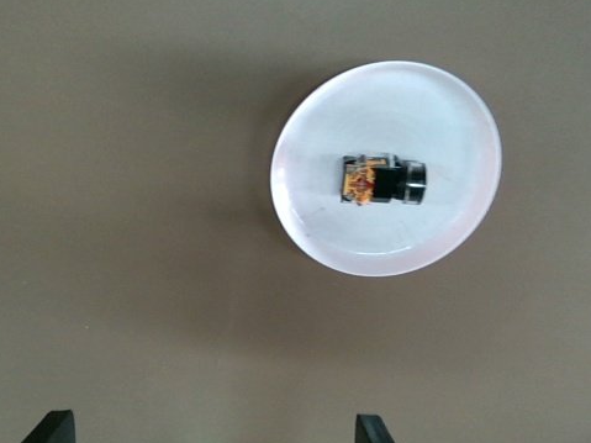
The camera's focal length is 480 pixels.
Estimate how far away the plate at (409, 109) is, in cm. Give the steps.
Actual size ≈ 18.5 cm
Edge pixels: (272, 169), (500, 169)
Size in pixels = 500 - 272 = 228 px
Distance from the camera = focal length * actual size / size in pixels = 480 * 18.5 / 228 = 38.9 cm
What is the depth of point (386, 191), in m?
0.383
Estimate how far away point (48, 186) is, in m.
0.436
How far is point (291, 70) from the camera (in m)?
0.374
